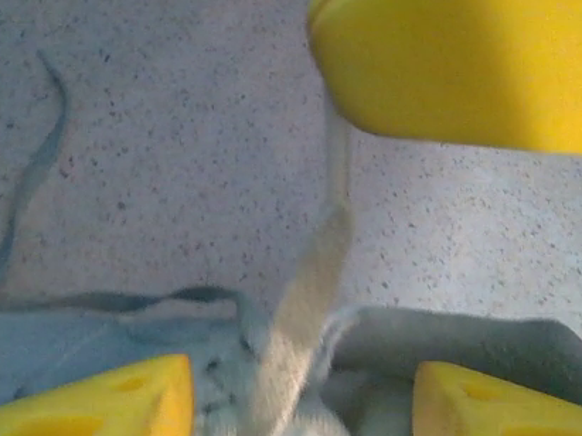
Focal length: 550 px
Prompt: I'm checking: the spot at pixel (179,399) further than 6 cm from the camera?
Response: yep

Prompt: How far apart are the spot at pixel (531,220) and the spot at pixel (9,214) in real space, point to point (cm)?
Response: 32.6

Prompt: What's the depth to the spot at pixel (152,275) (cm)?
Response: 25.6

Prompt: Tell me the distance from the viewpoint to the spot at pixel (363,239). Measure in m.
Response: 0.316

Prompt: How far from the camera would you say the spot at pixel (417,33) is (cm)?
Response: 5.3

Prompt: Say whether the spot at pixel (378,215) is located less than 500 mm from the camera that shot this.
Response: yep

